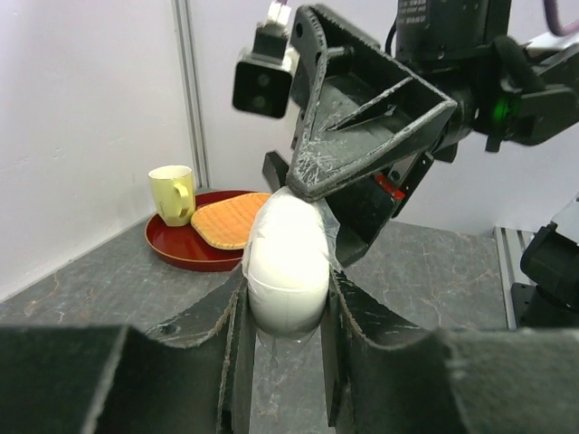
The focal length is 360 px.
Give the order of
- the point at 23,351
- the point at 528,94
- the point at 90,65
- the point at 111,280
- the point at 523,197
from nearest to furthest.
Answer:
the point at 23,351, the point at 528,94, the point at 111,280, the point at 90,65, the point at 523,197

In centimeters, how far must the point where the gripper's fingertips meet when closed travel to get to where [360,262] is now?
49.5

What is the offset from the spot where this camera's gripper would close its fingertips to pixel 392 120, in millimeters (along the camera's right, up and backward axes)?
(45, 62, -9)

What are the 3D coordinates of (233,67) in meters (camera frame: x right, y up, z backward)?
(-0.140, 0.348, -0.813)

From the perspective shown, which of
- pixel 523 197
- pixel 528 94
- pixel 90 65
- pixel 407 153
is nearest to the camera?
pixel 407 153

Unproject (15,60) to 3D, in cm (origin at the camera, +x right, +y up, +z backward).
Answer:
(-42.0, 23.9, -53.0)

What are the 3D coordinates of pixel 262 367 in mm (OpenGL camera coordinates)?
(-39, -181, -430)

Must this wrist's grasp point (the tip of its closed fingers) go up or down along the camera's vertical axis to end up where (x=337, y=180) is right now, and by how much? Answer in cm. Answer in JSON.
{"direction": "up", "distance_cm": 3.2}

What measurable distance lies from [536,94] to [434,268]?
1.372ft

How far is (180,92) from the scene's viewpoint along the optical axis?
853 mm

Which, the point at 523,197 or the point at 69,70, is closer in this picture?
the point at 69,70

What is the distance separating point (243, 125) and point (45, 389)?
0.876 m

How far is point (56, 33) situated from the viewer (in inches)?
22.58

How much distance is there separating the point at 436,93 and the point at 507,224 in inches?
27.13

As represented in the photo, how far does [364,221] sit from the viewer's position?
217 mm

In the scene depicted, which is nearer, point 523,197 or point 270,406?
point 270,406

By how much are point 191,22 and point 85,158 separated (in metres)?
0.399

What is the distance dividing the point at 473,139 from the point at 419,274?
0.961 feet

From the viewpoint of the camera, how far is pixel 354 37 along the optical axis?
172 millimetres

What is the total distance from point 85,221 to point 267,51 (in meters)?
0.602

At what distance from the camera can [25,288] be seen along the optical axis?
1.845ft

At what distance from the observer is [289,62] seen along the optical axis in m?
0.243

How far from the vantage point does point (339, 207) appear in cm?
22.9

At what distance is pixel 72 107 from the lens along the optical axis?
62.0 cm

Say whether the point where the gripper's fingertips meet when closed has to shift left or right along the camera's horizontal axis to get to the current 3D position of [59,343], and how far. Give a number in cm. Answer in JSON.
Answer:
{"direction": "left", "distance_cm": 2.1}

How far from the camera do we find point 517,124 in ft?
0.802

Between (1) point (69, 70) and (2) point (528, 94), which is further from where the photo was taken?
(1) point (69, 70)
